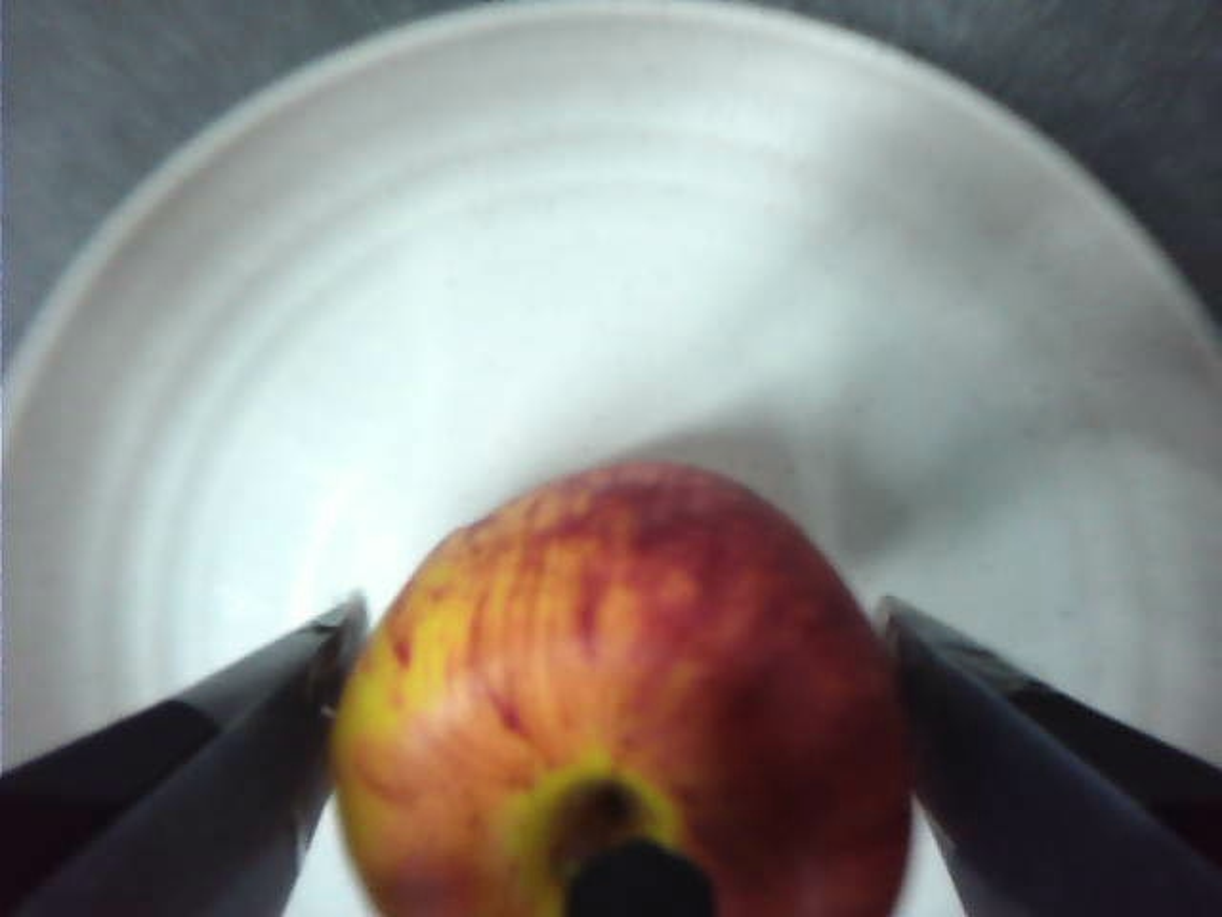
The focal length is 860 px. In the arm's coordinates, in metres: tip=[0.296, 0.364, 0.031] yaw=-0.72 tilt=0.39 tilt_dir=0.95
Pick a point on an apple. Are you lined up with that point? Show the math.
Apple: pixel (631, 690)
Spot straight below the gripper: (625, 622)
Error right in the picture: about 0.002 m
Error up in the picture: about 0.003 m
Picture right, in the arm's axes = (cos(yaw), sin(yaw)) = (cos(-0.72), sin(-0.72)) = (0.752, -0.659)
Picture up, in the arm's axes = (-sin(yaw), cos(yaw)) = (0.659, 0.752)
Move = error right * picture right + error up * picture up = 0.002 * (0.752, -0.659) + 0.003 * (0.659, 0.752) = (0.003, 0.001) m
New position = tip + move = (0.296, 0.364) + (0.003, 0.001) = (0.299, 0.365) m
Distance to move = sqrt(0.003^2 + 0.001^2) = 0.003 m
Lined up (within 0.02 m)? 0.003 < 0.02, so yes
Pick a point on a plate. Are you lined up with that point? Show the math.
Plate: pixel (287, 289)
Spot straight below the gripper: (625, 622)
Error right in the picture: about -0.053 m
Error up in the picture: about 0.052 m
Picture right, in the arm's axes = (cos(yaw), sin(yaw)) = (cos(-0.72), sin(-0.72)) = (0.752, -0.659)
Picture up, in the arm's axes = (-sin(yaw), cos(yaw)) = (0.659, 0.752)
Move = error right * picture right + error up * picture up = -0.053 * (0.752, -0.659) + 0.052 * (0.659, 0.752) = (-0.006, 0.074) m
New position = tip + move = (0.296, 0.364) + (-0.006, 0.074) = (0.290, 0.438) m
Distance to move = sqrt((-0.006)^2 + 0.074^2) = 0.074 m
Lined up (within 0.02 m)? 0.074 >= 0.02, so no
